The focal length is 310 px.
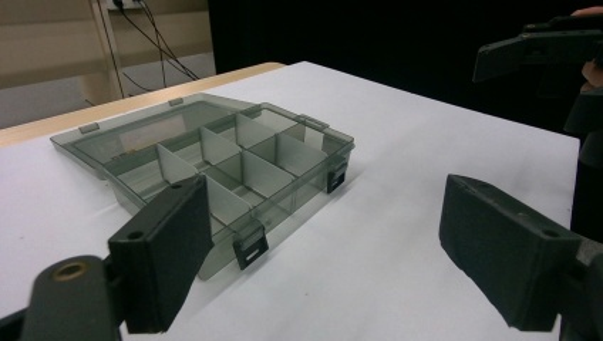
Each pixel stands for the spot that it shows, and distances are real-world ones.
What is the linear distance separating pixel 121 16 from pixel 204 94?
1.32 m

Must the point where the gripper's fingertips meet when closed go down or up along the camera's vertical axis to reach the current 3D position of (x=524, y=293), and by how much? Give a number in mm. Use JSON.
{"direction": "down", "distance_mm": 16}

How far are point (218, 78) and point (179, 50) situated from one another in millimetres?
1277

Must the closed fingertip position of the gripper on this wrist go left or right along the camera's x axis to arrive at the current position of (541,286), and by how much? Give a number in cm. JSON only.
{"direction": "right", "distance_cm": 3.6}

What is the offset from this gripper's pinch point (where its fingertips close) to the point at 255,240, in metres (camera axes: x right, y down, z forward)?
(-0.043, 0.043, 0.110)

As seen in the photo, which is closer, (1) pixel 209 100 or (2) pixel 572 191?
(2) pixel 572 191

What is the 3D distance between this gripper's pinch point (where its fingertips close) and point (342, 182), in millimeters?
203

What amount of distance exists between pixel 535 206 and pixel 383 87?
34.2 cm

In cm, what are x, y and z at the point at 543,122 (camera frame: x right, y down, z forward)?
(61.8, -12.2, 78.0)

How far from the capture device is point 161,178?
0.30 m

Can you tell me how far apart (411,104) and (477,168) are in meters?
0.19

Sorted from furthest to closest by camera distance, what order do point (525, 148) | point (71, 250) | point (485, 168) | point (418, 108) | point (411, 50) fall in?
point (411, 50)
point (418, 108)
point (525, 148)
point (485, 168)
point (71, 250)

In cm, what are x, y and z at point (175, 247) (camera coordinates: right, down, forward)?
(-2.7, 1.7, 6.7)

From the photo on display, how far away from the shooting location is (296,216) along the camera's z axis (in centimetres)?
27.7

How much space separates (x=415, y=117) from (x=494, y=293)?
441mm

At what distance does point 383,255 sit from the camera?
0.25 m

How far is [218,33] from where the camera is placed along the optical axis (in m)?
1.37

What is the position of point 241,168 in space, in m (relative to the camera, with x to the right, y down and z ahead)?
(-0.057, -0.002, 0.292)

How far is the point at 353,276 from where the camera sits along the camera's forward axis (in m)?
0.23

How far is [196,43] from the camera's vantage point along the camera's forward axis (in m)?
1.73

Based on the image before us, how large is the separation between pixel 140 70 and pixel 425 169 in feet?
5.48

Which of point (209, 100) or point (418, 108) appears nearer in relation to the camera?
point (209, 100)

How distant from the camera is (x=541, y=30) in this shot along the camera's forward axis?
0.763 ft

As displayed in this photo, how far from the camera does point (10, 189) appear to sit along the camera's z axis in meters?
0.28

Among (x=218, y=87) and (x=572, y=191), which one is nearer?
(x=572, y=191)

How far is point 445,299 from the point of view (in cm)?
21.9

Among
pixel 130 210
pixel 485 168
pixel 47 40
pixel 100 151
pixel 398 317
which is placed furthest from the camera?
pixel 47 40
